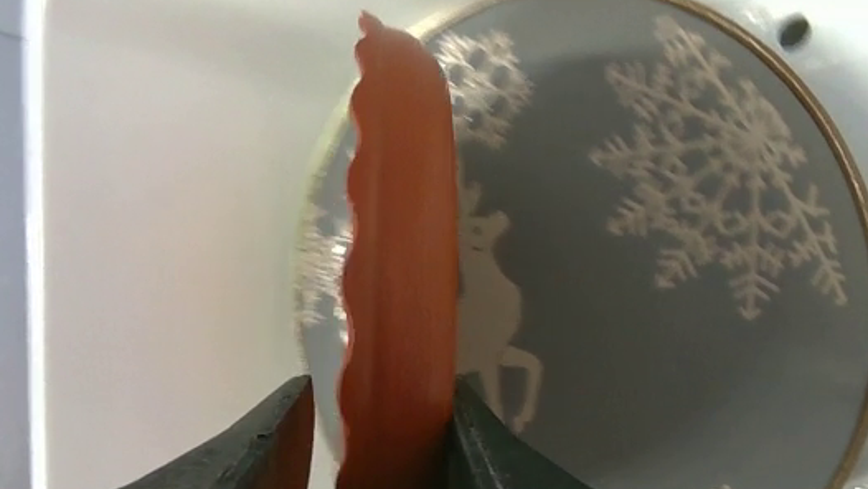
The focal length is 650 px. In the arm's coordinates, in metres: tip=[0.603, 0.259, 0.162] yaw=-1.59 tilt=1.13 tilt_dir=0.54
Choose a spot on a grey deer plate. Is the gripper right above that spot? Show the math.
Grey deer plate: pixel (670, 266)
Where the gripper would land: (602, 368)
Error right in the picture: about 0.023 m
Error up in the picture: about 0.031 m
Picture right, in the arm's axes = (cos(yaw), sin(yaw)) = (cos(-1.59), sin(-1.59)) = (-0.019, -1.000)
Picture up, in the arm's axes = (-sin(yaw), cos(yaw)) = (1.000, -0.019)
Move = error right * picture right + error up * picture up = 0.023 * (-0.019, -1.000) + 0.031 * (1.000, -0.019) = (0.031, -0.024) m
Goal = tip + move = (0.603, 0.259) + (0.031, -0.024) = (0.634, 0.235) m
Distance to move = sqrt(0.031^2 + (-0.024)^2) = 0.039 m
Lined up (within 0.02 m)? 0.039 >= 0.02, so no
